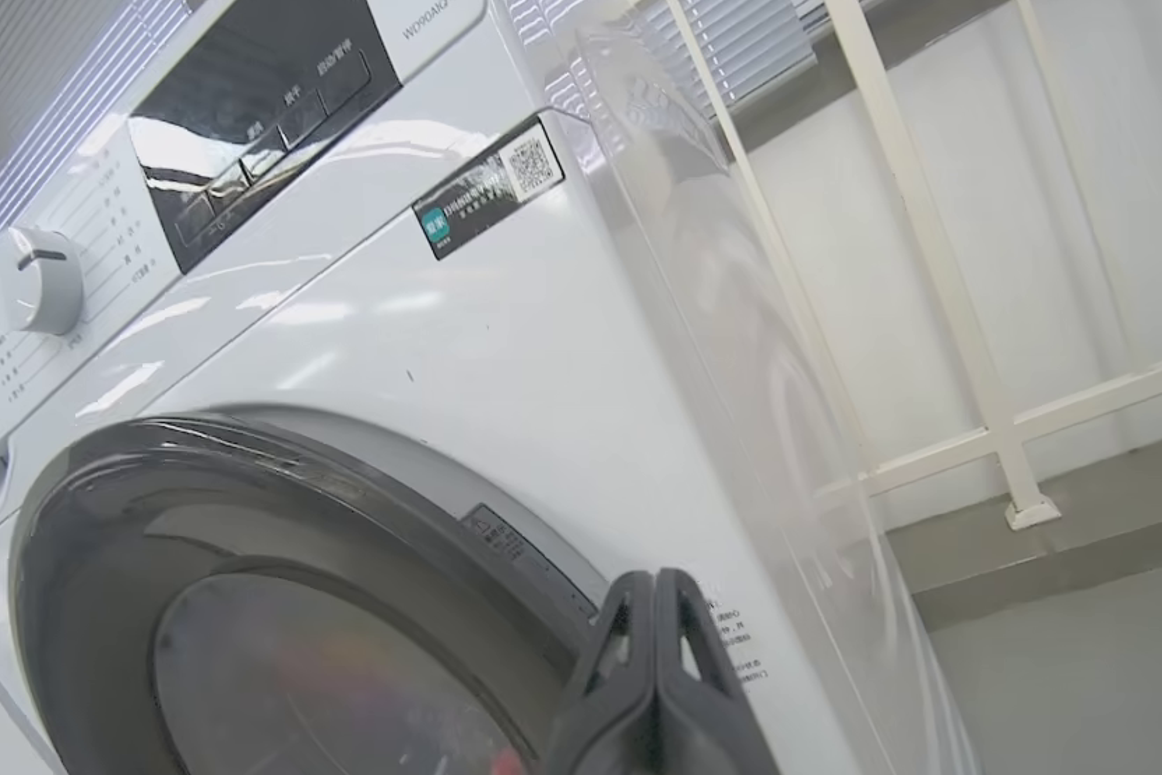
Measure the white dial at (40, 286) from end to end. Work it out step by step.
Real span ≈ 5.8 cm
Edge pixels: (22, 226), (56, 335)
Span in the image = √((56 − 22)² + (335 − 226)²) = 114 px
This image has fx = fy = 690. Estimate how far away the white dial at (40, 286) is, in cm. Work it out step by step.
Distance = focal length × real span ÷ span in the image = 690 × 5.8 ÷ 114 = 35.1 cm
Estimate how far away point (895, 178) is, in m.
0.932
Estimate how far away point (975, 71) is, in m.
0.899
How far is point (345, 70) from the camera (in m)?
0.271
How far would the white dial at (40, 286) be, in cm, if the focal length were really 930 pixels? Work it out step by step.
Distance = focal length × real span ÷ span in the image = 930 × 5.8 ÷ 114 = 47.3 cm
